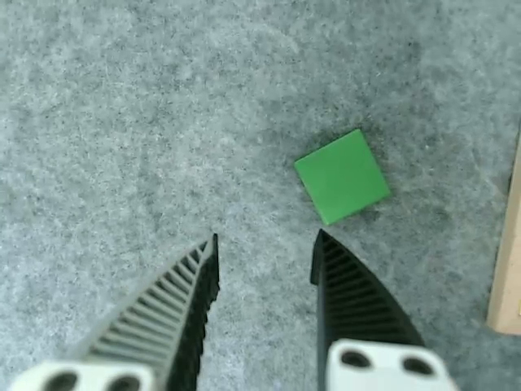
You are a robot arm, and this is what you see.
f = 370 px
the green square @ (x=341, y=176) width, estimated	36 millimeters
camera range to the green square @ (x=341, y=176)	179 millimeters
